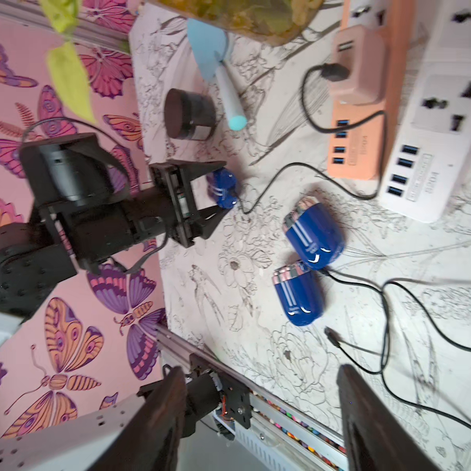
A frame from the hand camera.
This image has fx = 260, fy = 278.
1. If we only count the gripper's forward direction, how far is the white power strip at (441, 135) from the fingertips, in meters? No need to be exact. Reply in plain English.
The approach-axis offset between the TCP and the white power strip at (441, 135) is 0.14 meters.
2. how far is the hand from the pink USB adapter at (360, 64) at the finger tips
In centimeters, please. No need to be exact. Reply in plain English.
The gap from the gripper tips to the pink USB adapter at (360, 64) is around 19 centimeters.
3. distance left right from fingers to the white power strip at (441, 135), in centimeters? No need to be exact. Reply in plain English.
Measured sideways from the fingers, the position of the white power strip at (441, 135) is 13 centimeters to the right.
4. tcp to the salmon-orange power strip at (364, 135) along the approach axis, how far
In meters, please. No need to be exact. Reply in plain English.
Projected onto the approach axis, the distance from the fingertips to the salmon-orange power strip at (364, 135) comes to 0.18 meters.
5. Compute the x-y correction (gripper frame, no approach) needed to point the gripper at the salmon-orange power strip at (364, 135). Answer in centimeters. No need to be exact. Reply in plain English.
The sideways and vertical offset from the gripper's axis to the salmon-orange power strip at (364, 135) is 9 centimeters to the right and 5 centimeters up.
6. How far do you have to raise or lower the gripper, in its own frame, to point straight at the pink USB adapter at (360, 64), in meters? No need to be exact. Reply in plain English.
The up/down move of the end effector in its own frame that lines it up with the pink USB adapter at (360, 64) is 0.10 meters up.
